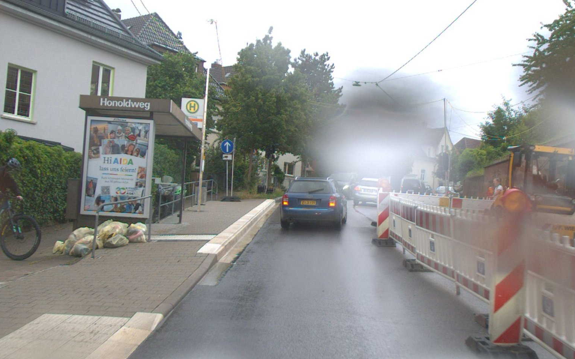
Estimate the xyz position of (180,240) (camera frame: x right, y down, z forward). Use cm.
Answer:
(-209, 115, 1203)

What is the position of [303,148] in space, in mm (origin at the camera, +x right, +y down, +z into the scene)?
(1103, -2102, 42349)

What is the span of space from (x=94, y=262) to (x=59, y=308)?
3.51 m

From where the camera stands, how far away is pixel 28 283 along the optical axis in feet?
26.2

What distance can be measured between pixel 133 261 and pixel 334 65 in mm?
58577

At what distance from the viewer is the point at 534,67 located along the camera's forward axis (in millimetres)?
41225

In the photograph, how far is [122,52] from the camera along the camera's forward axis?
2300 cm

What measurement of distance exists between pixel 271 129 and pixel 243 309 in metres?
25.3

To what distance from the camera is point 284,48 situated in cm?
3414

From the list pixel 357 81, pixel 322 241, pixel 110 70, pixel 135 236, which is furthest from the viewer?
pixel 357 81

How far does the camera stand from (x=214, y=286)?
28.1 feet

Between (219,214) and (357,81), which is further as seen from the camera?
(357,81)

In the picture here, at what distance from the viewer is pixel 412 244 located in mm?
11477

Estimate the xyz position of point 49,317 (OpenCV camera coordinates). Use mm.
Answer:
(-2416, 1337, 6275)

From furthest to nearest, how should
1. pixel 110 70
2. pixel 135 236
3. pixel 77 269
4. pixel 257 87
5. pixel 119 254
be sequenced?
pixel 257 87
pixel 110 70
pixel 135 236
pixel 119 254
pixel 77 269

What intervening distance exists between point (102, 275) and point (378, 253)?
5661mm

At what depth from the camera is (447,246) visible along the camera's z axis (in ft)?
28.2

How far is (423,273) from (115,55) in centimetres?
1695

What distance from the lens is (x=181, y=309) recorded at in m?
7.02

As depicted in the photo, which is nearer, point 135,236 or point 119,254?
point 119,254

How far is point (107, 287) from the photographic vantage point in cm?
788

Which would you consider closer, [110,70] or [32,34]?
[32,34]

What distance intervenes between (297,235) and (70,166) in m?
6.58
